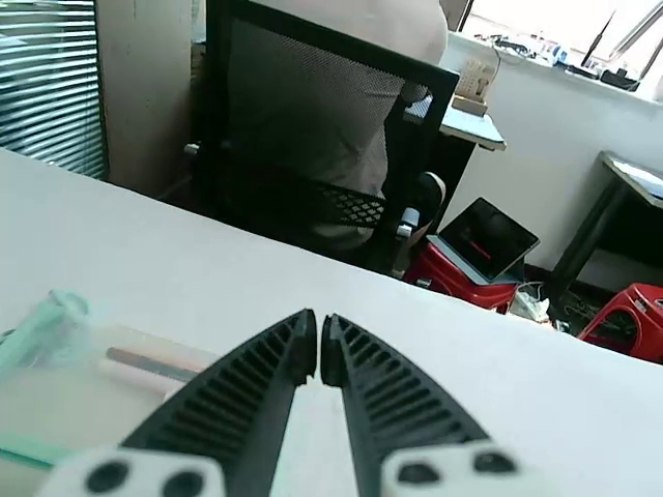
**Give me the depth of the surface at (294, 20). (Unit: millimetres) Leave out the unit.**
786

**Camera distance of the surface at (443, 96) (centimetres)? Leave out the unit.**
81.7

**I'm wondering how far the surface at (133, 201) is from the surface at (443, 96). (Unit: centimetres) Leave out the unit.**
54.0

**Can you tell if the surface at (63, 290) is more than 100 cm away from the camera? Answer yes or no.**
No.

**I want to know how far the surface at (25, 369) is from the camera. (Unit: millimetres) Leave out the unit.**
349

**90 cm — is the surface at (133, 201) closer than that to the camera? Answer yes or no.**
Yes.

